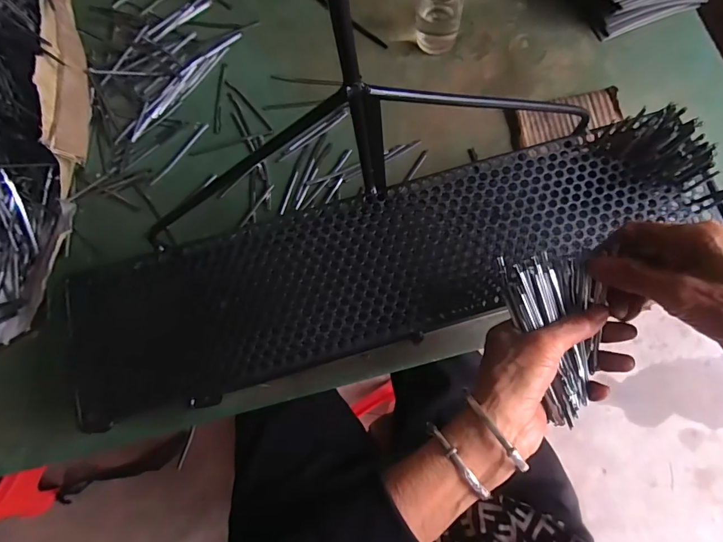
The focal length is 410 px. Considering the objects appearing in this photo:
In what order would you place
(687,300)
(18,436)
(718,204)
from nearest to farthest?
(687,300) < (718,204) < (18,436)

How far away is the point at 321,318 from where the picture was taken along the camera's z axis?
36.7 cm

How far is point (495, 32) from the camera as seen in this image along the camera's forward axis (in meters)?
0.518

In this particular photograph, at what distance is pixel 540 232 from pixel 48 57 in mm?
545

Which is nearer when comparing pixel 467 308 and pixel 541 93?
pixel 467 308

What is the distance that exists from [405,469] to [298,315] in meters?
0.161

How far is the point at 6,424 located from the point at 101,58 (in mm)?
455

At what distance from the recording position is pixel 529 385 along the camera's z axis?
263 mm

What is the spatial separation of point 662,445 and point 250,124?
3.685 ft

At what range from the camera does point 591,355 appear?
30.7 cm

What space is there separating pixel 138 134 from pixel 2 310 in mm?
253

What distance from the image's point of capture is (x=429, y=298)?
36.9 cm

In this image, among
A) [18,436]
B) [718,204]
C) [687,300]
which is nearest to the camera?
[687,300]

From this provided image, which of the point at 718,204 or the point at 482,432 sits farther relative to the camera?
the point at 718,204

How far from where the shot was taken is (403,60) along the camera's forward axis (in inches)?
20.30

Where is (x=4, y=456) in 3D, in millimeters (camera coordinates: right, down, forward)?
(-384, 201, 469)

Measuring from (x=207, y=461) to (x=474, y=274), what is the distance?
2.948ft

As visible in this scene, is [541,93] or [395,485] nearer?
[395,485]

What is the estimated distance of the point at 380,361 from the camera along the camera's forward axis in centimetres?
43.7

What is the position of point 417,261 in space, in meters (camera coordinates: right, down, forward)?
(0.053, -0.009, 0.373)

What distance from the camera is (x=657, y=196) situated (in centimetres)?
36.0

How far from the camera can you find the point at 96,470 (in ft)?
3.324

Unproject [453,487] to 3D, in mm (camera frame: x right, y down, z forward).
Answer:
(61, 140, 257)
